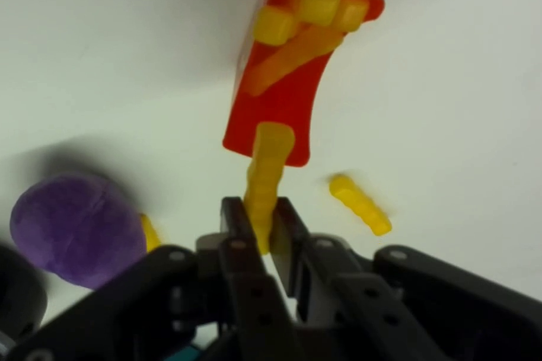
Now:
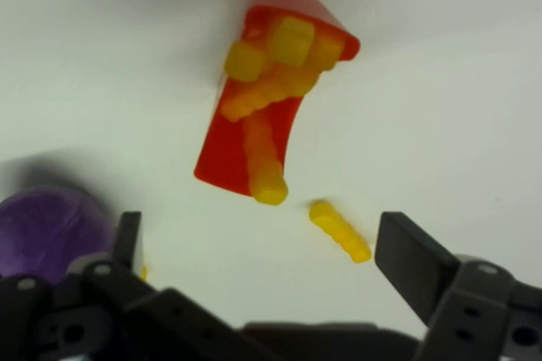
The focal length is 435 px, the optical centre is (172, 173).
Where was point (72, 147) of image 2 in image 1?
[93, 133]
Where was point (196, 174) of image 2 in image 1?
[224, 144]
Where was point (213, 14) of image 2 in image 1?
out of view
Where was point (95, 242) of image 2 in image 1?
[121, 225]
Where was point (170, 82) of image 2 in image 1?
[189, 61]
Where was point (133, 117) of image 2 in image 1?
[153, 99]
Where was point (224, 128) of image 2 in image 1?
[248, 100]
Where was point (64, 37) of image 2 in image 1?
[84, 22]
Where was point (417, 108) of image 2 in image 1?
[434, 75]
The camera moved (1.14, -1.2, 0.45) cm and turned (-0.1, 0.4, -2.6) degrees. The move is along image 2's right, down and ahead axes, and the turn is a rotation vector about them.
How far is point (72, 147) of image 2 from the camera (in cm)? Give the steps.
In image 1: (93, 133)
Lens distortion: small
With the camera's turn undone = (93, 133) rotated by (0.1, -0.4, 2.6) degrees = (92, 129)
Disparity in x = 92 - 72 = 20 px
Pixels from centre = 92 - 172 = -80 px
Depth = (focal length * move right - pixels from centre * move ahead) / disparity = (435 * 1.14 - (-80) * 0.45) / 20 = (495.9 - (-36)) / 20 = 531.9 / 20 = 26.6 cm
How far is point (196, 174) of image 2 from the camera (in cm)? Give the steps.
In image 1: (224, 144)
Lens distortion: small
With the camera's turn undone = (224, 144) rotated by (0.1, -0.4, 2.6) degrees = (222, 146)
Disparity in y = 146 - 174 = -28 px
Pixels from centre = 146 - 173 = -27 px
Depth = (focal length * move down - pixels from centre * move ahead) / disparity = (435 * (-1.2) - (-27) * 0.45) / (-28) = (-522 - (-12.15)) / (-28) = -509.85 / (-28) = 18.2 cm
